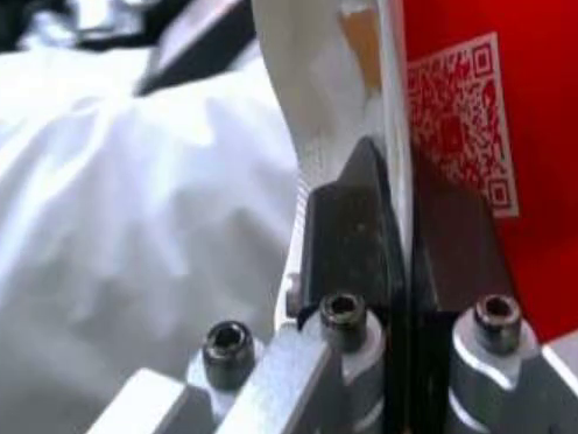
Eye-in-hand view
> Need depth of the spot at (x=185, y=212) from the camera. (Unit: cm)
33.4
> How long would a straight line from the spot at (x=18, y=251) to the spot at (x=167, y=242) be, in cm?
7.6
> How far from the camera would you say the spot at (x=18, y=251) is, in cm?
31.2
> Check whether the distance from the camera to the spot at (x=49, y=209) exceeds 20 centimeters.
yes
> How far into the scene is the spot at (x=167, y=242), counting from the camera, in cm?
33.3
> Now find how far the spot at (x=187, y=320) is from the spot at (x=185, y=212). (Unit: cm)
4.8
